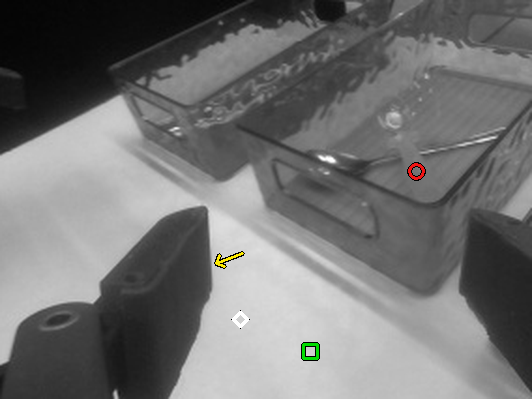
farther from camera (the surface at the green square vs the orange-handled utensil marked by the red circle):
The orange-handled utensil marked by the red circle.
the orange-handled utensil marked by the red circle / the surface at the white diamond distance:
164 millimeters.
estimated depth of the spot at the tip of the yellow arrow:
293 millimeters.
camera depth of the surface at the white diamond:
253 millimeters.
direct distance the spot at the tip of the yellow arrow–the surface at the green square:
98 millimeters.
